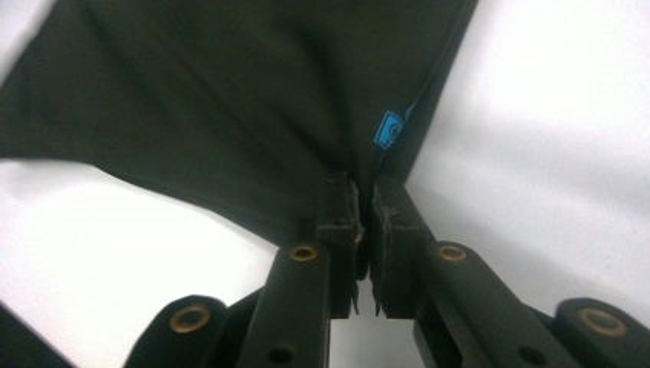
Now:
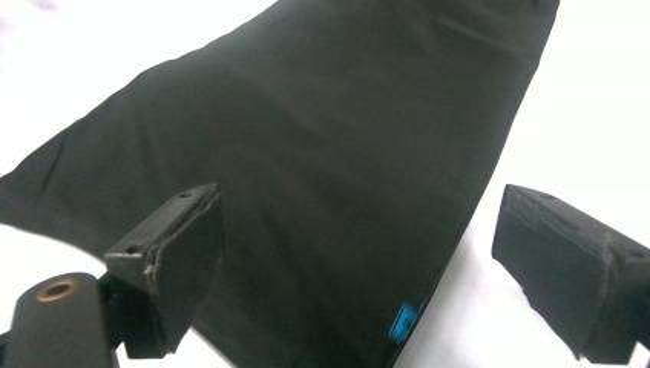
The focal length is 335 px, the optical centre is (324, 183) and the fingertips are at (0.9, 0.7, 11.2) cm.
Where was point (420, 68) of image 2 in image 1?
out of view
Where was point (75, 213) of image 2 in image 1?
[66, 131]
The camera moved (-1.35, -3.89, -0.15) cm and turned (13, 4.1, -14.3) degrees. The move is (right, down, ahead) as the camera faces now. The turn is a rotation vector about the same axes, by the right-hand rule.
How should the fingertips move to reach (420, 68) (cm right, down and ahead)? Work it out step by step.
Same point in image 1: out of view, so can't triangulate
Depth ≈ 20.6 cm
Right of the camera = (x - centre x) * depth / focal length = (420 - 324) * 20.6 / 335 = 5.9 cm
Down from the camera = (y - centre y) * depth / focal length = (68 - 183) * 20.6 / 335 = -7.1 cm
Offset = (right, down, depth) - fingertips = (5.9, -7.1, 20.6) - (0.9, 0.7, 11.2) = (5.0, -7.8, 9.4) cm
Between the fingers? no
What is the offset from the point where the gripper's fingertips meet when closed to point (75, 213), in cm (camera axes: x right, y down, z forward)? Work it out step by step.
Same point in image 1: (66, 131)
Lens distortion: small
With the camera's turn undone = (66, 131) rotated by (-13, -4.1, 14.3) degrees = (47, 139)
Disparity in y = 139 - 213 = -74 px
Pixels from centre = 139 - 183 = -44 px
Depth = (focal length * move down - pixels from centre * move ahead) / disparity = (335 * (-3.89) - (-44) * (-0.15)) / (-74) = (-1303.15 - 6.6) / (-74) = -1309.75 / (-74) = 17.7 cm
Right of the camera = (x - centre x) * depth / focal length = (75 - 324) * 17.7 / 335 = -13.2 cm
Down from the camera = (y - centre y) * depth / focal length = (213 - 183) * 17.7 / 335 = 1.6 cm
Offset = (right, down, depth) - fingertips = (-13.2, 1.6, 17.7) - (0.9, 0.7, 11.2) = (-14.1, 0.9, 6.5) cm
Between the fingers? no
